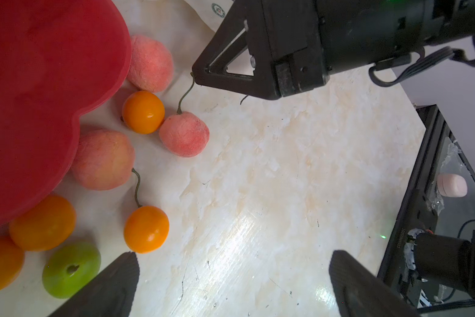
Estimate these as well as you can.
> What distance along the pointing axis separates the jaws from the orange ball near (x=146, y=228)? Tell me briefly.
5 cm along the approach axis.
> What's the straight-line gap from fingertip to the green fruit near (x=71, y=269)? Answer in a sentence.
It measures 10 cm.
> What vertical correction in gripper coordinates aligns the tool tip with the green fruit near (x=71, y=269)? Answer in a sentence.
The gripper should go 3 cm down.
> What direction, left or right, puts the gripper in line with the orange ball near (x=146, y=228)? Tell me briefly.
Left for the orange ball near (x=146, y=228).
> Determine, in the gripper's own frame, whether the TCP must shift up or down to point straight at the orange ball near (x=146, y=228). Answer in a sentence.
Shift down.
